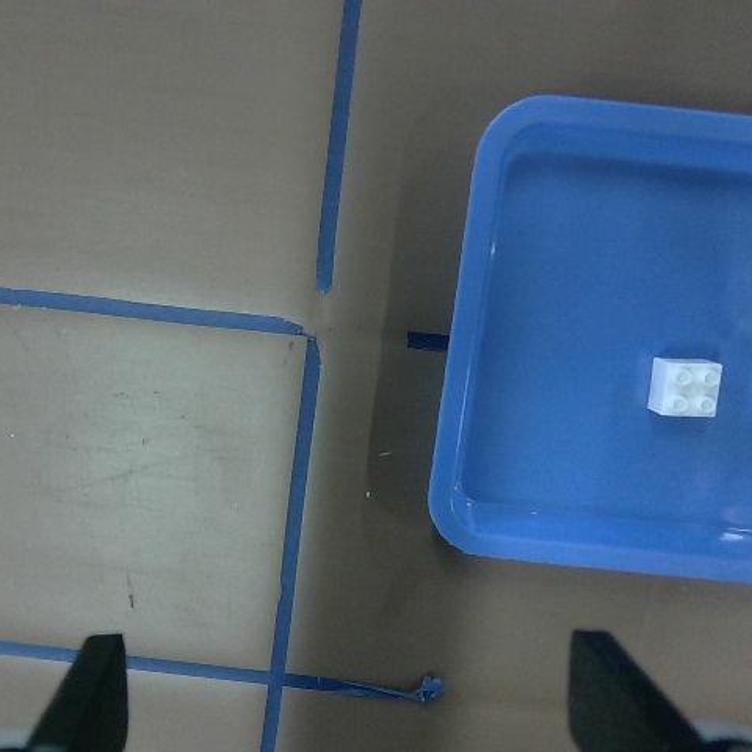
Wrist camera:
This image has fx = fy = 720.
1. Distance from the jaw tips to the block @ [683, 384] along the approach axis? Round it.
27 cm
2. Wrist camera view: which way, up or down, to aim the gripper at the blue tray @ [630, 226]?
up
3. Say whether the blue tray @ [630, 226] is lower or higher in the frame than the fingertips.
higher
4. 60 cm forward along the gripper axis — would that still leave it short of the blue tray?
no
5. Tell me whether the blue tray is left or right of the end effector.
right
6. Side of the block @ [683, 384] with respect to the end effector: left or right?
right
